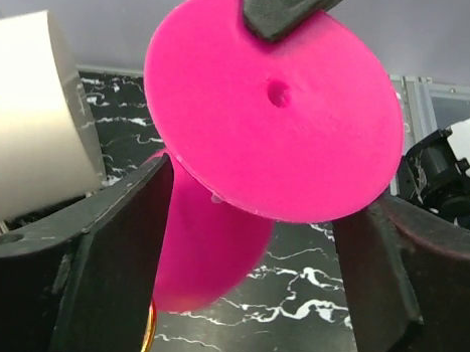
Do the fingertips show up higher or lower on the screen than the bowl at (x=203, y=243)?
higher
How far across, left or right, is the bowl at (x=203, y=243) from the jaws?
left 0.020 m
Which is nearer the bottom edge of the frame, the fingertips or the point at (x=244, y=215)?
the point at (x=244, y=215)
